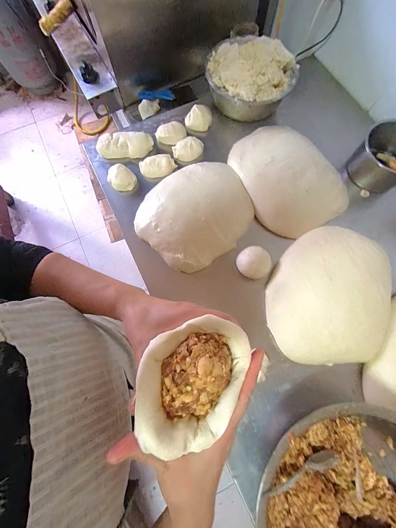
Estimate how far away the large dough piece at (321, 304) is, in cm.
51.3
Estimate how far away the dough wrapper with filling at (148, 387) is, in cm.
21.0
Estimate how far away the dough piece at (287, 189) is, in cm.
59.6
